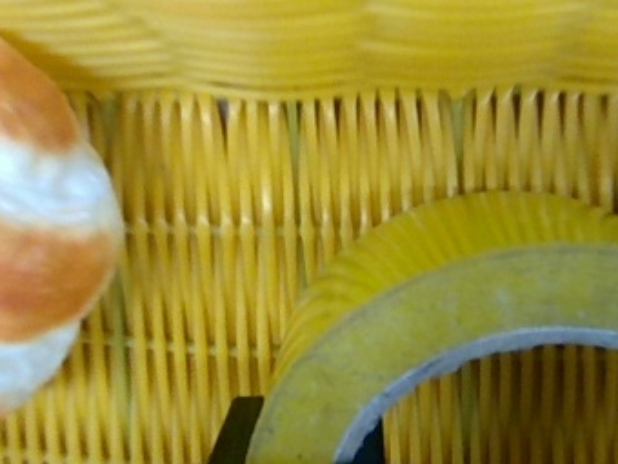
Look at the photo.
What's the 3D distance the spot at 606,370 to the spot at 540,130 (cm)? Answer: Roughly 6.6 cm in a straight line.
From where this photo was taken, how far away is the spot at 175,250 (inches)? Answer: I'd say 7.3 in.
